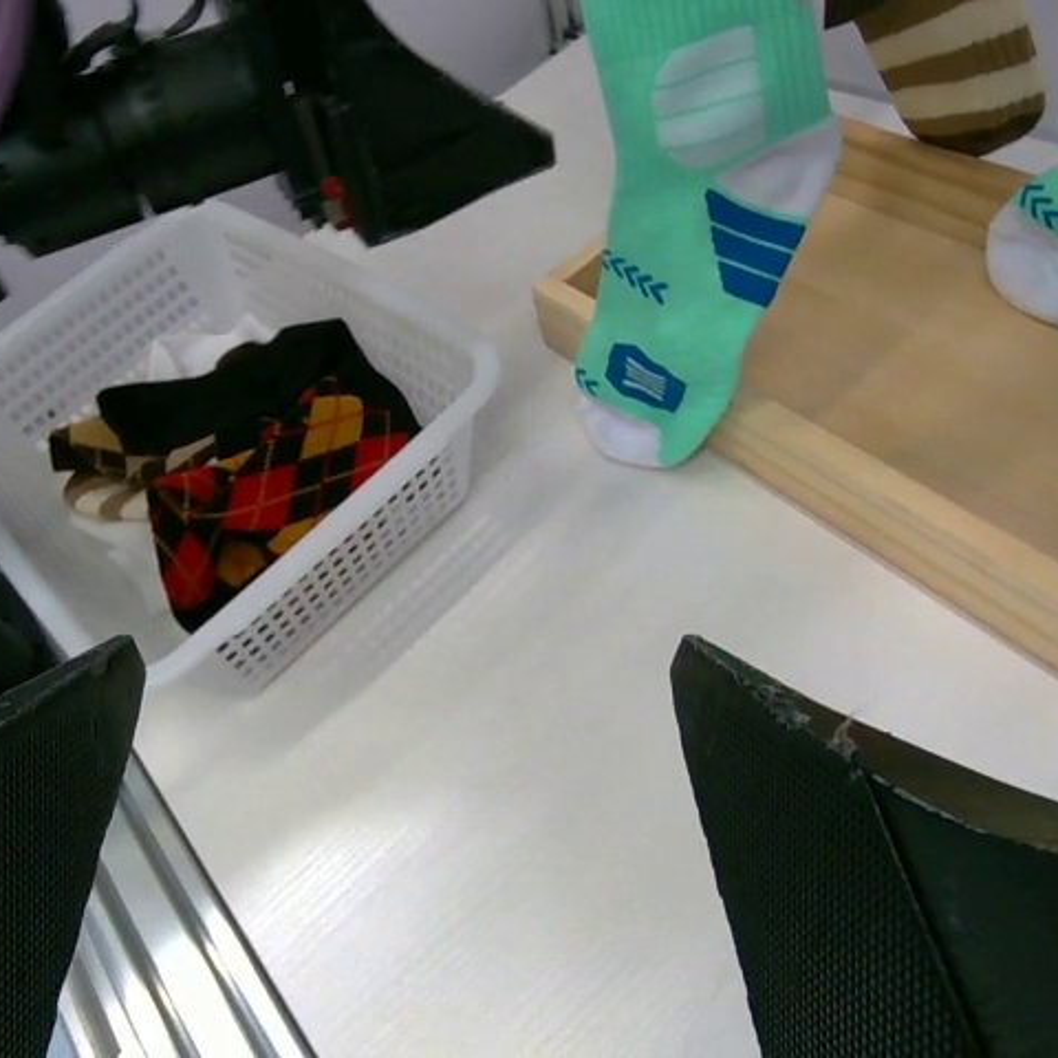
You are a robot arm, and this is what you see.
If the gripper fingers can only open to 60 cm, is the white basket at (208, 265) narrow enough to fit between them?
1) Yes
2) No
1
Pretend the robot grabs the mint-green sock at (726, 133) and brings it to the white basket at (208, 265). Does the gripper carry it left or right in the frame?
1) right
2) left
2
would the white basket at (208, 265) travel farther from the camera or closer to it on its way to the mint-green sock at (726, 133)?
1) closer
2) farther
1
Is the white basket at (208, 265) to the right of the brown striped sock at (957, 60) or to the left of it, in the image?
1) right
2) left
2
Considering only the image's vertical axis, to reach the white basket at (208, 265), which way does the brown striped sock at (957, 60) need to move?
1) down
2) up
1
